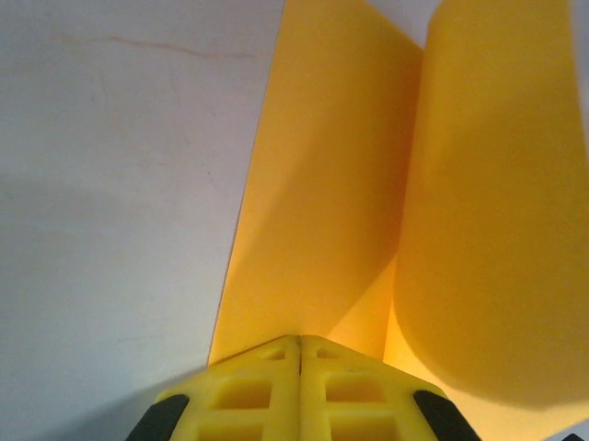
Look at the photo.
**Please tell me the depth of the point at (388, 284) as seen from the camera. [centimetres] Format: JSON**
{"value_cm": 10.9}

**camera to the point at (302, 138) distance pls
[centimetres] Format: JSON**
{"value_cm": 7.6}

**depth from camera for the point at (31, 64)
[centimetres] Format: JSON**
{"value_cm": 4.5}

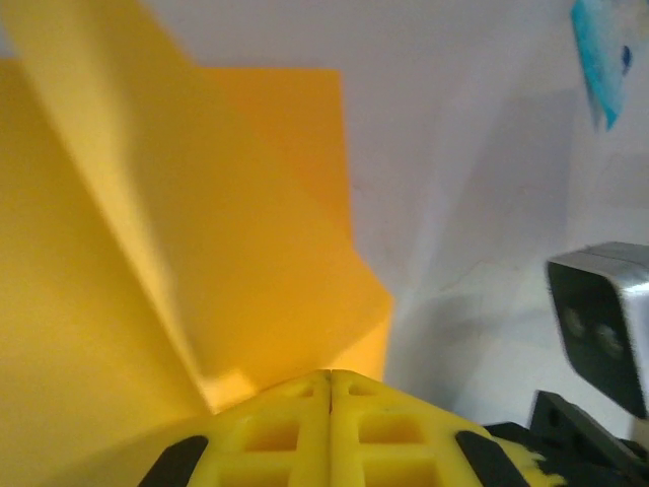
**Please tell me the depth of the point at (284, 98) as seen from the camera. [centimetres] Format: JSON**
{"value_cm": 9.9}

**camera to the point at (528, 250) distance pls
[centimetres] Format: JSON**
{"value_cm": 21.5}

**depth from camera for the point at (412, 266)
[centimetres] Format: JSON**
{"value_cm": 14.2}

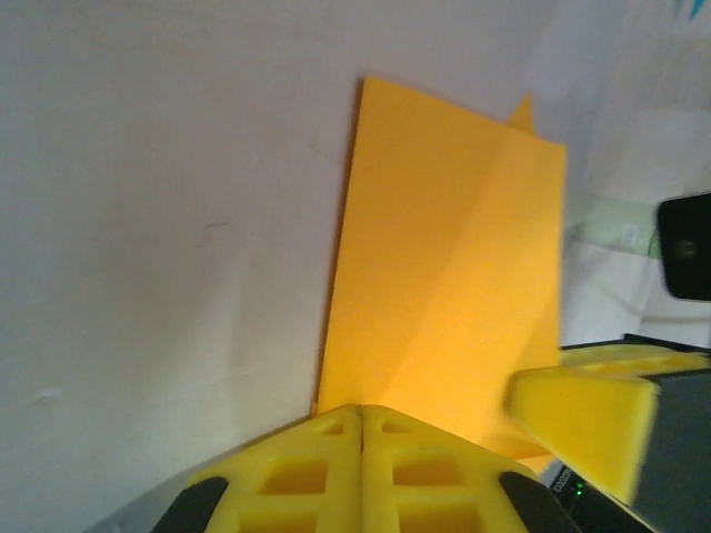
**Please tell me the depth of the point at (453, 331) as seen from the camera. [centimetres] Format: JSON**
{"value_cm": 11.6}

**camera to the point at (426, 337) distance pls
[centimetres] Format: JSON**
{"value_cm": 10.8}

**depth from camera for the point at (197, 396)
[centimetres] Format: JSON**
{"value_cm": 6.6}

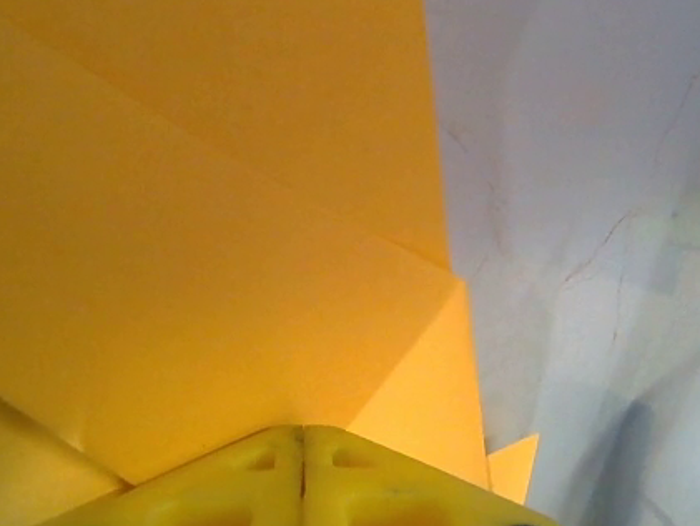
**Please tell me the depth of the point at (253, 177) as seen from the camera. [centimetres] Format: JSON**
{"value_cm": 7.7}

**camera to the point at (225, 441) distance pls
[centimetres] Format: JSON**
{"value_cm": 8.2}

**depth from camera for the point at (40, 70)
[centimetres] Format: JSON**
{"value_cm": 5.7}

